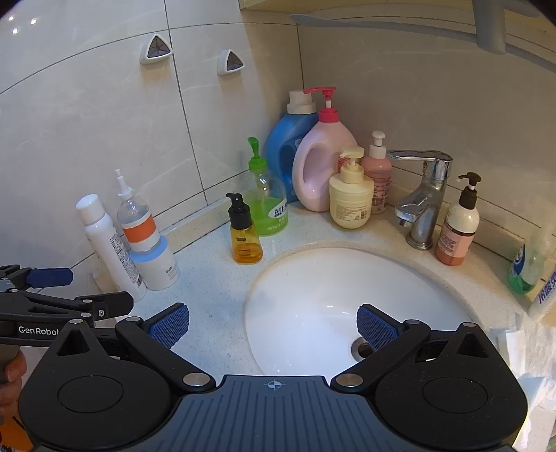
The z-distance from the camera to the surface at (346,269) is 44.7 cm.
The distance from the surface at (107,346) to the surface at (277,51) is 55.0 cm.
The range from the camera to the surface at (277,51) is 42.0 cm.
The distance between the lens and the surface at (140,201) is 32.6 cm.
Between the surface at (107,346) and the surface at (449,81), the nearer to the camera turns out to be the surface at (107,346).
The camera sees the surface at (286,319) at a depth of 43.2 cm.
The surface at (397,394) sits 5.0 cm from the camera.
